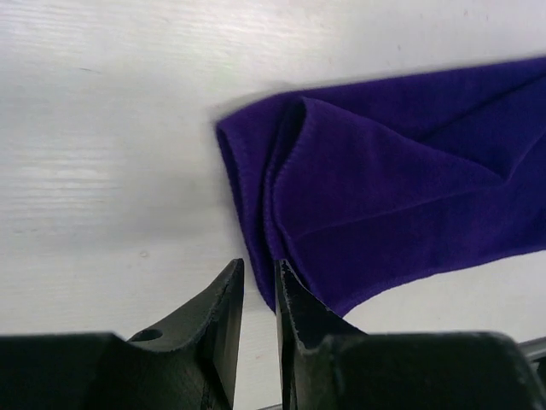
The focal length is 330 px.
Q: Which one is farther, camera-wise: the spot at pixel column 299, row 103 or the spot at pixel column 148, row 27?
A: Farther: the spot at pixel column 299, row 103
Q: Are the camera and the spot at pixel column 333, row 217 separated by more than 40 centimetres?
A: no
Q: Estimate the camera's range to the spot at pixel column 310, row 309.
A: Estimated at 8.9 centimetres.
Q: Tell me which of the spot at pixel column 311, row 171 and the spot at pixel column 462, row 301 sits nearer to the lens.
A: Should be the spot at pixel column 311, row 171.
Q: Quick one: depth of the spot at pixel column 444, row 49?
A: Roughly 20.4 centimetres.
